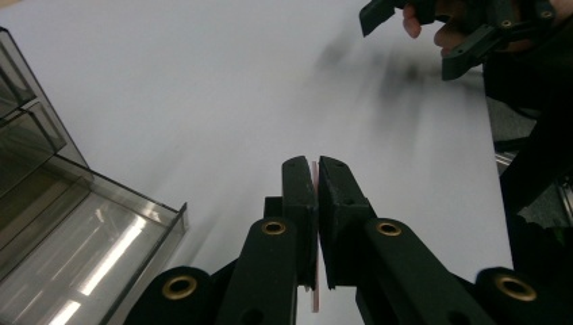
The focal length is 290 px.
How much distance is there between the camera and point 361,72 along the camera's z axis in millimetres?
331

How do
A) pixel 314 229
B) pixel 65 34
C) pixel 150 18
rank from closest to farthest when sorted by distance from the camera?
pixel 314 229 → pixel 65 34 → pixel 150 18

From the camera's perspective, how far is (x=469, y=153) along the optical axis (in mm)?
278

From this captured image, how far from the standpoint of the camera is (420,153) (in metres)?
0.27

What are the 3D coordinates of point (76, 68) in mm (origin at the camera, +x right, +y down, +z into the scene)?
(-186, -84, 258)

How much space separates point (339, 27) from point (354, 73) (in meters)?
0.10

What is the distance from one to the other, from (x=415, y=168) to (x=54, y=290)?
26.1 centimetres

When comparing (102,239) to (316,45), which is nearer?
(102,239)

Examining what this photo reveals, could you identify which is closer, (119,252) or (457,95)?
(119,252)

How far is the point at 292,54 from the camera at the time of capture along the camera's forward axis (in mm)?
329

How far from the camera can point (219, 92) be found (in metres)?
0.27

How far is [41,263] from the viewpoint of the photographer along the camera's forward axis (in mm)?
158

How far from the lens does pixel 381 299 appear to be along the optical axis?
65 mm

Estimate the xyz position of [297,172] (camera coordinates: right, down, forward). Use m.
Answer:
(0.004, 0.003, 0.097)

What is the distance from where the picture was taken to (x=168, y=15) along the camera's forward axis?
0.34 meters

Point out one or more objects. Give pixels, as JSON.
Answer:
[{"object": "thin pink card", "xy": [315, 179]}]

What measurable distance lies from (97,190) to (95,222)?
0.02 meters

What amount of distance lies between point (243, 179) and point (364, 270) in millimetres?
152
